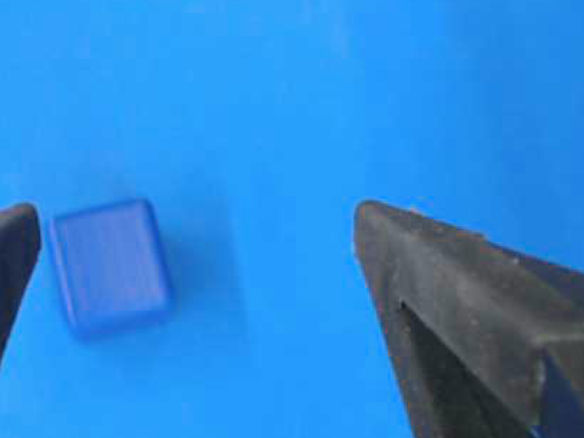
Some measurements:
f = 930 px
**The block — how wide is it in reality?**
From the image, the width of the block is estimated at 3.8 centimetres.

**What's the depth of the block in this frame?**
In camera coordinates, the block has a depth of 32.3 centimetres.

